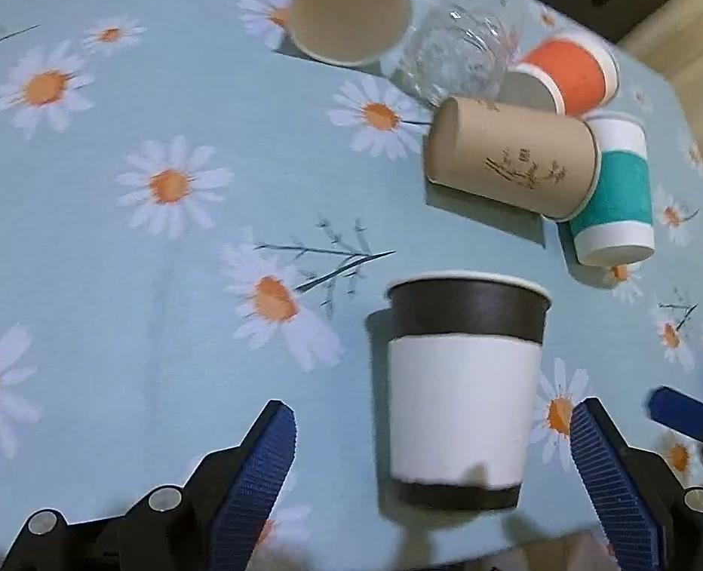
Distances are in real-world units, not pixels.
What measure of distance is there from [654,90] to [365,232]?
0.478m

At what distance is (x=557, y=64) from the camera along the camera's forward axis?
27.5 cm

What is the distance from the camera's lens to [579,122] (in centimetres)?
24.1

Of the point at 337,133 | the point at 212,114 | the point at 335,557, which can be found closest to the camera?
the point at 335,557

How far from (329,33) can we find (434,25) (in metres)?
0.064

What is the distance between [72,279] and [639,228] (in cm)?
31.0

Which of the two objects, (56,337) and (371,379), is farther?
(371,379)

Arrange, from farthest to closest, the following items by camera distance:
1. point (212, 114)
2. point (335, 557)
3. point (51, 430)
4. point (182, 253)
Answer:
point (212, 114)
point (182, 253)
point (335, 557)
point (51, 430)

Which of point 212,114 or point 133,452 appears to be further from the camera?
point 212,114

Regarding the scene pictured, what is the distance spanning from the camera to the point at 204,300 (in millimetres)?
200

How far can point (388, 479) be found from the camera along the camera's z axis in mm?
200

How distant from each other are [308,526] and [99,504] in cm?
9.0

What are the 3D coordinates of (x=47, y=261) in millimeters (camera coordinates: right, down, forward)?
(-139, -11, 178)

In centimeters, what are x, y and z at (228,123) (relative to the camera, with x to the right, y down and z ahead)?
(-6.8, -8.5, 23.3)

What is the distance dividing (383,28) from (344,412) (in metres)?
0.217

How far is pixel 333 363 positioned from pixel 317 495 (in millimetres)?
60

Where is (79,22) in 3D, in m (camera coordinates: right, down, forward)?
(-0.177, -0.158, 0.218)

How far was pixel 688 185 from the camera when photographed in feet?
1.325

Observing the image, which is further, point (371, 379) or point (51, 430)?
point (371, 379)

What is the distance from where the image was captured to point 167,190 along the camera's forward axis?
21.0cm

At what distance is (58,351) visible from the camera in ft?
0.556

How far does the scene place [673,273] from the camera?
33.7 cm

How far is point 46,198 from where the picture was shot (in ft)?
0.609
